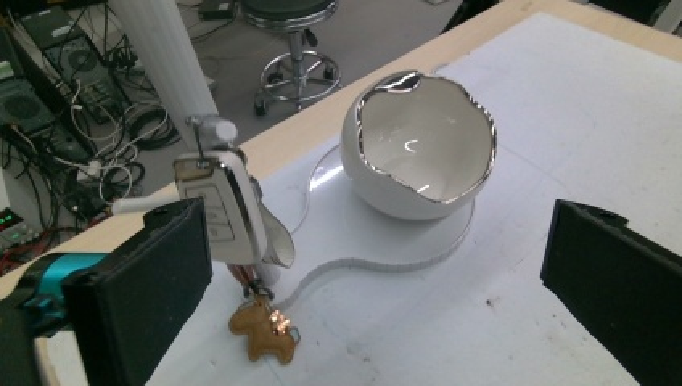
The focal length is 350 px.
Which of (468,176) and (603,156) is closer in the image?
(468,176)

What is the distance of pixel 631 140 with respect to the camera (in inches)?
15.86

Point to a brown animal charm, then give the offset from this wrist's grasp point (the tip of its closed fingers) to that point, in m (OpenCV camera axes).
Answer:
(262, 333), offset (-0.071, 0.102, 0.159)

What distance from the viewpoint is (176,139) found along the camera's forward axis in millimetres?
1351

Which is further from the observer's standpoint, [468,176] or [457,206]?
[468,176]

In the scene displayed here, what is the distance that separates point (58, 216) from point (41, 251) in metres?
0.126

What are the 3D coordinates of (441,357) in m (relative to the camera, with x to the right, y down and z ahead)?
(0.078, 0.128, 0.270)

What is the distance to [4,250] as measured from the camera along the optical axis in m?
1.036

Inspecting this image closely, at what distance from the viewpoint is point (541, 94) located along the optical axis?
458 millimetres

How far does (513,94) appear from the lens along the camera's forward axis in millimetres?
459

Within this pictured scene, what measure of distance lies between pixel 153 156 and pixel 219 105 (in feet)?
1.126

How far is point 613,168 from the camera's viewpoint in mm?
379

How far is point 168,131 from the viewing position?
1370mm

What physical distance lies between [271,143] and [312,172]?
10.2 centimetres

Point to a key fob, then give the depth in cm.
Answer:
(221, 211), 17.8 cm

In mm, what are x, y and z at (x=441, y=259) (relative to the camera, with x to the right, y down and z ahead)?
(91, 60, 317)

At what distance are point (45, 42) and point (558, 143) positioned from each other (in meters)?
1.548

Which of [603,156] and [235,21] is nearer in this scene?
[603,156]

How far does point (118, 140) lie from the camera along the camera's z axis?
52.77 inches
